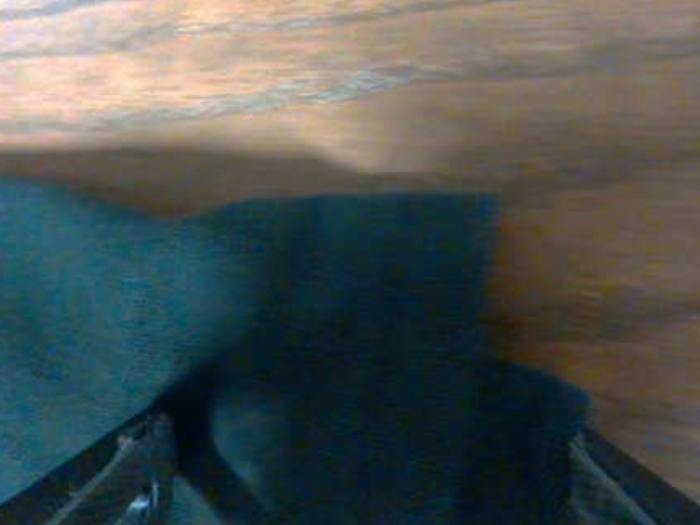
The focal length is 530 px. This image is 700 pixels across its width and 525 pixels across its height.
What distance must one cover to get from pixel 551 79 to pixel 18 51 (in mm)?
123

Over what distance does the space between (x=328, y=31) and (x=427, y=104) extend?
0.025 metres

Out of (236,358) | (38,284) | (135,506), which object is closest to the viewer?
(135,506)

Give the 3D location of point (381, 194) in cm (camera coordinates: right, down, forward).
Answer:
(0.6, -1.3, 10.1)

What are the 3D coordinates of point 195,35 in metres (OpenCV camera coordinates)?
(-0.033, -0.049, 0.113)

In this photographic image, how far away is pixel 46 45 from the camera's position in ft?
0.413

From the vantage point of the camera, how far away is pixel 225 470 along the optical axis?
0.105 meters

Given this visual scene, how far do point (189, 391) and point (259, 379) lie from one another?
15 mm

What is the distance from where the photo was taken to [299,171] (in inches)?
4.25

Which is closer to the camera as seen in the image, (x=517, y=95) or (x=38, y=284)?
(x=517, y=95)

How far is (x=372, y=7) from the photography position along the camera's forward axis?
10.1 cm

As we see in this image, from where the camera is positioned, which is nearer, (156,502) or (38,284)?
(156,502)

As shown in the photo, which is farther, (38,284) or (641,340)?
(38,284)

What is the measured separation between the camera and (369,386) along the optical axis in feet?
0.320

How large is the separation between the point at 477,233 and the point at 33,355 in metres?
0.103

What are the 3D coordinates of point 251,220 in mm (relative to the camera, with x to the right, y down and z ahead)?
(-19, -8, 103)

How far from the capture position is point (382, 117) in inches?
4.00

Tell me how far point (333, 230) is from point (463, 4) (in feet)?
0.156

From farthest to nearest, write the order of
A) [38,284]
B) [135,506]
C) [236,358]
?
[38,284] > [236,358] > [135,506]

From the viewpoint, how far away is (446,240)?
0.097 metres

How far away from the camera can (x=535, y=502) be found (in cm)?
9.5

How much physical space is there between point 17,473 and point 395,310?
9.8 cm

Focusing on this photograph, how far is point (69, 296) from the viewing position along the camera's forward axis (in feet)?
0.389
